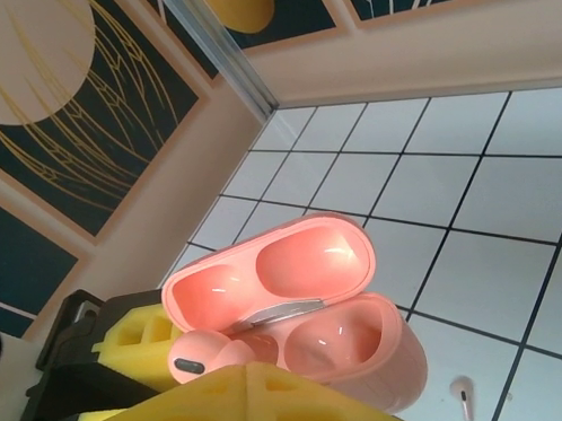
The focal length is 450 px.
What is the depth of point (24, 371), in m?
0.155
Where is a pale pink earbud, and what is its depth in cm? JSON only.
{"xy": [200, 351], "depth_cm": 11.0}
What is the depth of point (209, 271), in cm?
11.9
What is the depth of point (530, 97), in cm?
50.1
